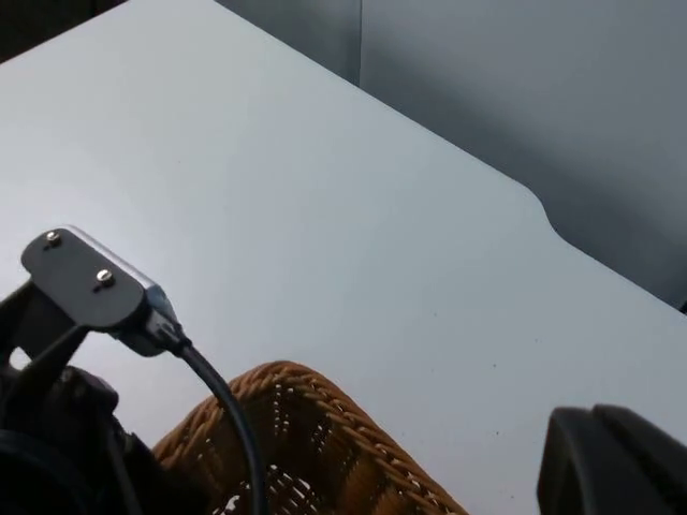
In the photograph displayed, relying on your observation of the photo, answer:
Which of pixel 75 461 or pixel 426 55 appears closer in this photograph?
pixel 75 461

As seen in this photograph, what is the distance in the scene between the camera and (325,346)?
0.460 m

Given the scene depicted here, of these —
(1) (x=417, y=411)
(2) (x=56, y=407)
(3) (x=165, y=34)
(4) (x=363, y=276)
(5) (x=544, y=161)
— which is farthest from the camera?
(3) (x=165, y=34)

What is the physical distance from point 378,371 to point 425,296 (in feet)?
0.243

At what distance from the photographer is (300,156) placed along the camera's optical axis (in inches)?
22.54

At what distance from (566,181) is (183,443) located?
408mm

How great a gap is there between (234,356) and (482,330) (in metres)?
0.177

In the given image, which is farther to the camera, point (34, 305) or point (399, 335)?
point (399, 335)

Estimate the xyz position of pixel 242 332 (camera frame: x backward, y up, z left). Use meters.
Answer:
(-0.464, -0.040, 0.071)

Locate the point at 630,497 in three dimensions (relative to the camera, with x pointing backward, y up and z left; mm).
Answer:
(-88, -30, -39)

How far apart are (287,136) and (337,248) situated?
134 millimetres

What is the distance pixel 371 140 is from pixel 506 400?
26.7cm

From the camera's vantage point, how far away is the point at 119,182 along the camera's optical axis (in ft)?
1.795

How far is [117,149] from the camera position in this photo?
0.570m

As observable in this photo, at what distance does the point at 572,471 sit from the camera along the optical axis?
0.334 feet

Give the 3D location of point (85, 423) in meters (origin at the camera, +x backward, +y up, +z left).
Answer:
(-0.249, -0.055, 0.097)

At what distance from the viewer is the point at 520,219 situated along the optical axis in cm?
53.6

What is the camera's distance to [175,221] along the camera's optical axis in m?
0.523

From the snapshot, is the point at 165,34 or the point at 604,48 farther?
the point at 165,34

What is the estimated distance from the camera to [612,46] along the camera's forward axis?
0.473 meters

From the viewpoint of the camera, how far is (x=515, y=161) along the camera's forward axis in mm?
611

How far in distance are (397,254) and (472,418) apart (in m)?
0.143

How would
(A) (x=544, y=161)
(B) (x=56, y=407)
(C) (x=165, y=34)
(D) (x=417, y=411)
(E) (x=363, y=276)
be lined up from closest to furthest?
(B) (x=56, y=407), (D) (x=417, y=411), (E) (x=363, y=276), (A) (x=544, y=161), (C) (x=165, y=34)
